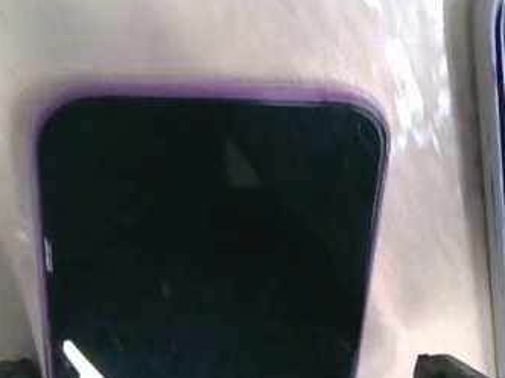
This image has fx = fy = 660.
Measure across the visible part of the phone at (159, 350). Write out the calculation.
True size ≈ 7.3 cm
Opposite edges: (44, 350), (358, 350)
Size in the image = 358 − 44 = 314 px
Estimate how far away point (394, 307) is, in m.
0.161
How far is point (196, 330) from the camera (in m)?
0.146
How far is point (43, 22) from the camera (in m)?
0.119
